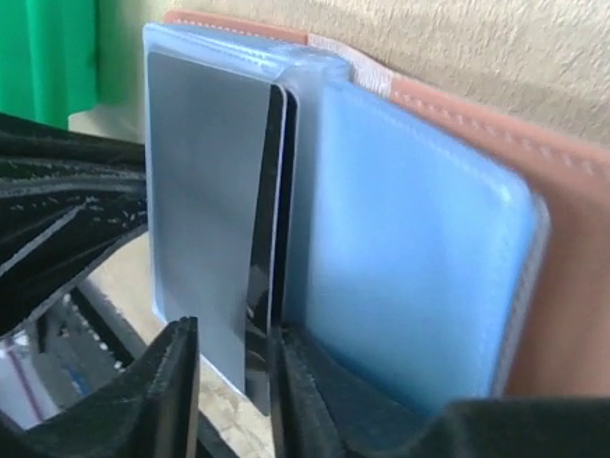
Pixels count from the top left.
Which of these two is further from the camera: point (x=215, y=138), point (x=152, y=454)?

Point (x=215, y=138) is farther.

Which of these two is further from the camera: point (x=137, y=395), point (x=138, y=123)?

Point (x=138, y=123) is farther.

Which of these two is further from the camera: point (x=439, y=252), point (x=285, y=335)?

Point (x=285, y=335) is farther.

